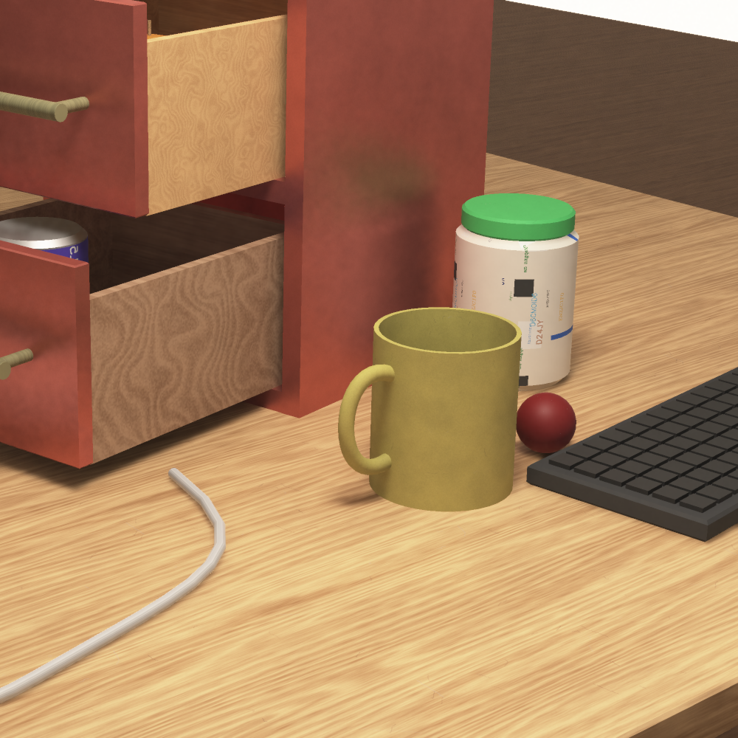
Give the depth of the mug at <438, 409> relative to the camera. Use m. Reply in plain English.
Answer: The depth of the mug at <438, 409> is 1.14 m.
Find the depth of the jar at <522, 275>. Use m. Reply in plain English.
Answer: The depth of the jar at <522, 275> is 1.33 m.
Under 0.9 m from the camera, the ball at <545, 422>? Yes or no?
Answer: no
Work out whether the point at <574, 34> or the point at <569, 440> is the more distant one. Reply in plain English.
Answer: Looking at the point at <574, 34> and the point at <569, 440>, the one further back is the point at <574, 34>.
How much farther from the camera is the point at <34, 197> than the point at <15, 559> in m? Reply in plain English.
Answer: Behind the point at <15, 559>, at a greater camera distance, sits the point at <34, 197>, by 0.76 m.
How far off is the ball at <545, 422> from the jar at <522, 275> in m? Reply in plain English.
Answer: Between the jar at <522, 275> and the ball at <545, 422>, the distance is 0.14 m.
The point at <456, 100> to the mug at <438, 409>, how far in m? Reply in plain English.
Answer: The point at <456, 100> and the mug at <438, 409> are 0.32 m apart.
